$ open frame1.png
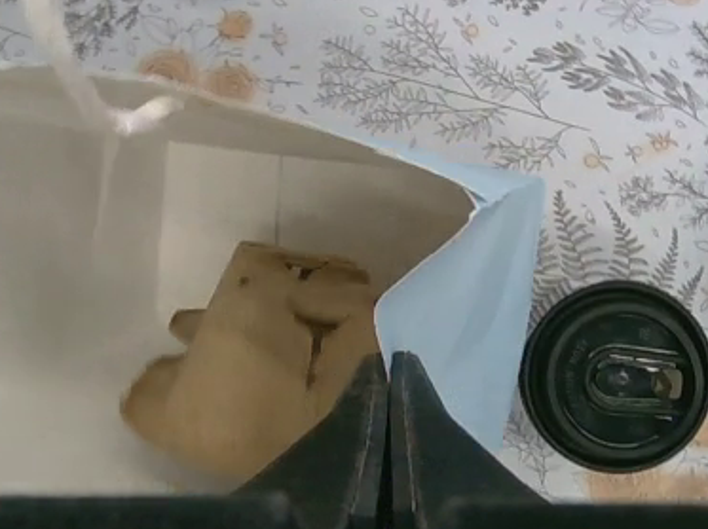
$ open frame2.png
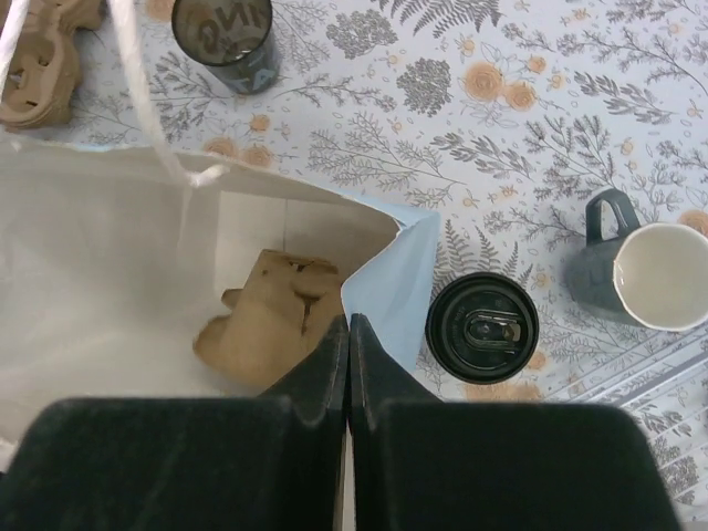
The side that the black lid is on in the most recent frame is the right.
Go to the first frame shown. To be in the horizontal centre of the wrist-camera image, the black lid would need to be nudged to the left.
